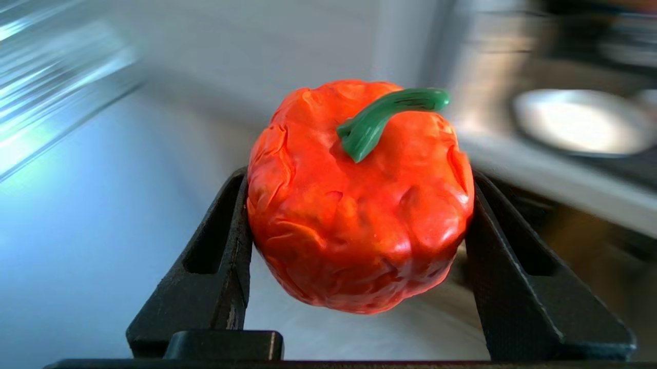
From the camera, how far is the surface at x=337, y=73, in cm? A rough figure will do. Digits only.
34
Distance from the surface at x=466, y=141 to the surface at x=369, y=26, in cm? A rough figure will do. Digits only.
20
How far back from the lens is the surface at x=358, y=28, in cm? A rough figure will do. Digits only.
30
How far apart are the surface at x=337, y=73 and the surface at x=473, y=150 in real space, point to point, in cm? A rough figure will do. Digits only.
20
